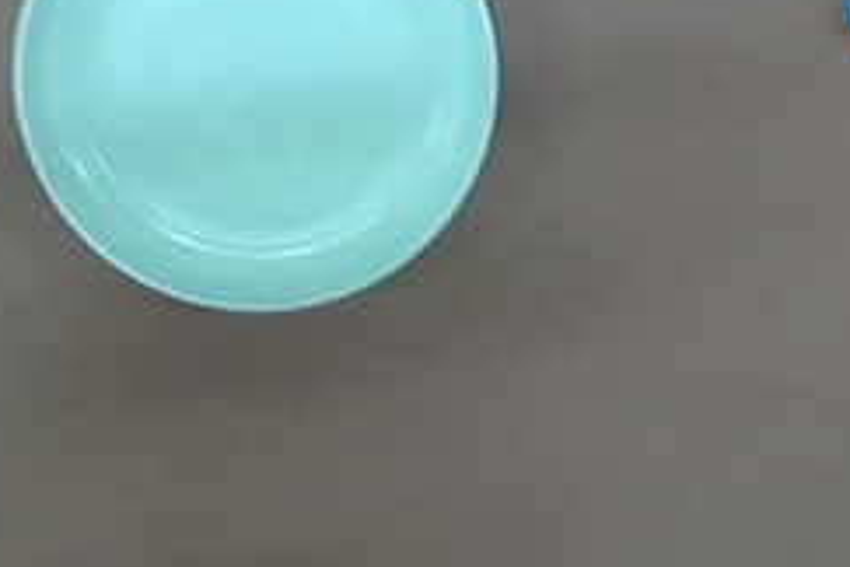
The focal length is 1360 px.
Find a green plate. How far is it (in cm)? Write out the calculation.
Pixel: (250, 40)
Opposite edges: (15, 75), (494, 75)
Size in the image = 494 - 15 = 479 px
Real size ≈ 19.6 cm
Distance = focal length × real size / size in the image = 1360 × 19.6 / 479 = 55.6 cm
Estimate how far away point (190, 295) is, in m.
0.57
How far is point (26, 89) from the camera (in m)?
0.55
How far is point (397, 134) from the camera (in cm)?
58.5
